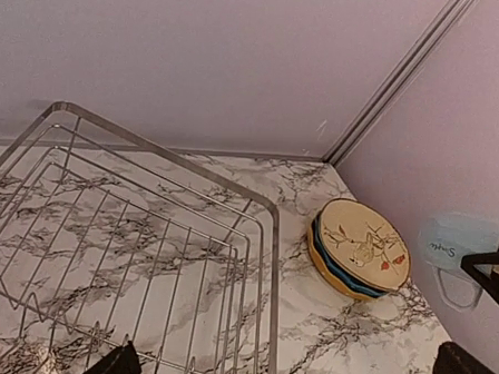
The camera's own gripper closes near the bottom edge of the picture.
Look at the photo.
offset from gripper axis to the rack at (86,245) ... 236 millimetres to the left, 158 millimetres down
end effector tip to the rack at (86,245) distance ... 390 millimetres
